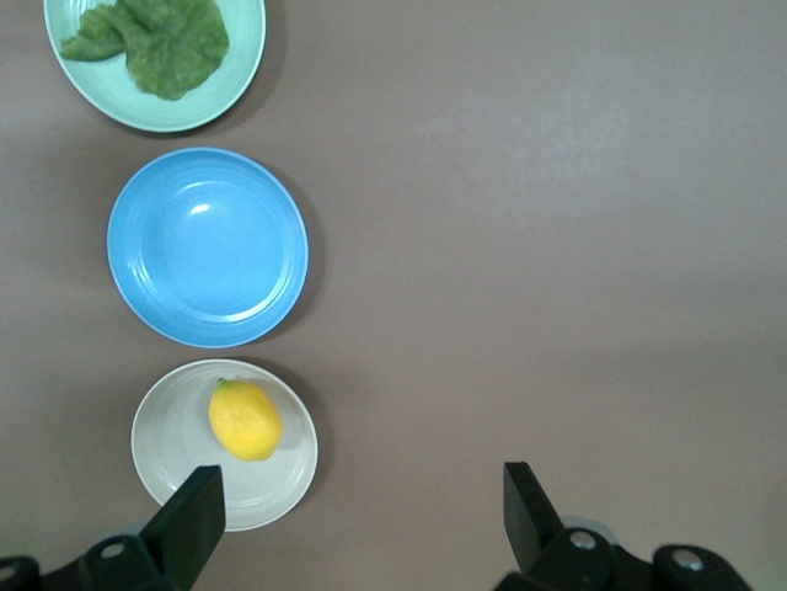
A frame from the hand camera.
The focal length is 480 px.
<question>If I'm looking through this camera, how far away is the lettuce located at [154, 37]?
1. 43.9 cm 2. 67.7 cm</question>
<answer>1</answer>
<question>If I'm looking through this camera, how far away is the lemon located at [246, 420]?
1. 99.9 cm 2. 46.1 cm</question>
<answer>2</answer>
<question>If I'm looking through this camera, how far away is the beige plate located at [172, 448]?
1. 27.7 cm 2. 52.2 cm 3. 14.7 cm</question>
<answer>2</answer>
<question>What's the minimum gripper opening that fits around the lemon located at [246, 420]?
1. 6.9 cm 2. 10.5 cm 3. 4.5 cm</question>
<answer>1</answer>
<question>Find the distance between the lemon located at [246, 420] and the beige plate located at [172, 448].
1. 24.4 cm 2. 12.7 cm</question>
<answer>2</answer>
